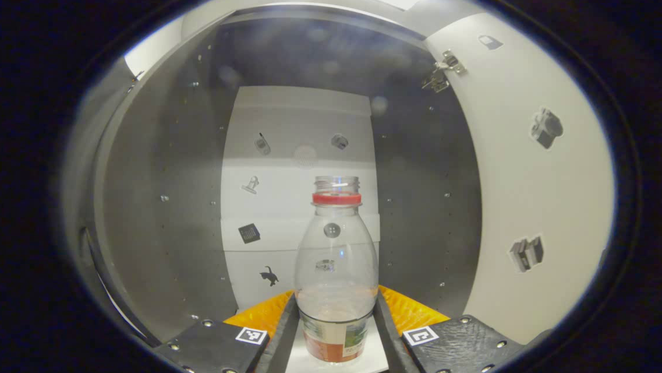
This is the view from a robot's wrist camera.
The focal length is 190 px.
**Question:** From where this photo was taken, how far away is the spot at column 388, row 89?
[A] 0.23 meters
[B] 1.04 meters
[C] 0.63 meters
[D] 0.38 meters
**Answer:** D

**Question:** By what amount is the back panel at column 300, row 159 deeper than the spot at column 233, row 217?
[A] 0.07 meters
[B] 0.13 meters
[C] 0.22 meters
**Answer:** A

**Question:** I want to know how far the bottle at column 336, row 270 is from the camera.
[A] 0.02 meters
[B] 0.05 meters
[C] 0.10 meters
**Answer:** C

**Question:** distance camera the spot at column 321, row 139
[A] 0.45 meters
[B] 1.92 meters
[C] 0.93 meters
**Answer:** A

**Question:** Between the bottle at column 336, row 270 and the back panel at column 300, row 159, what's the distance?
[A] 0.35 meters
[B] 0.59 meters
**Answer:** A

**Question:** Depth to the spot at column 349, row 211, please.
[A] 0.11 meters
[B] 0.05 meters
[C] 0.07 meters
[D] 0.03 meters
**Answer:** A

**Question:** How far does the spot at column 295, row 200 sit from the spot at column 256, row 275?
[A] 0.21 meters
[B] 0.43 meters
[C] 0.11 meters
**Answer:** A

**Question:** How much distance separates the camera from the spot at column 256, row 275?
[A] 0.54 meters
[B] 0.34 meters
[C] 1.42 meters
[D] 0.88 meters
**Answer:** B

